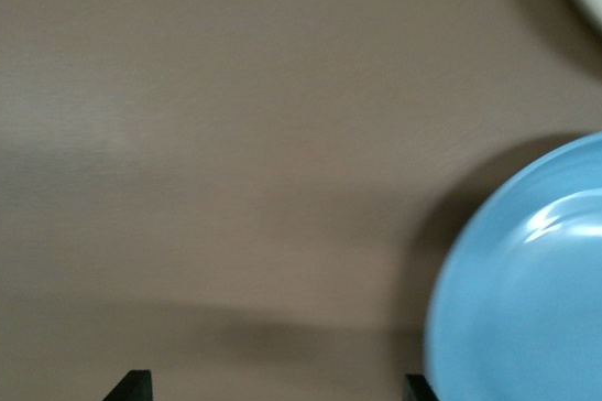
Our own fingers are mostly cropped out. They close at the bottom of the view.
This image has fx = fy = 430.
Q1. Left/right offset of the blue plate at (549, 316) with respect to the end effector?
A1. Right by 14.1 cm.

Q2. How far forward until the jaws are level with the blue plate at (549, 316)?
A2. 6.4 cm.

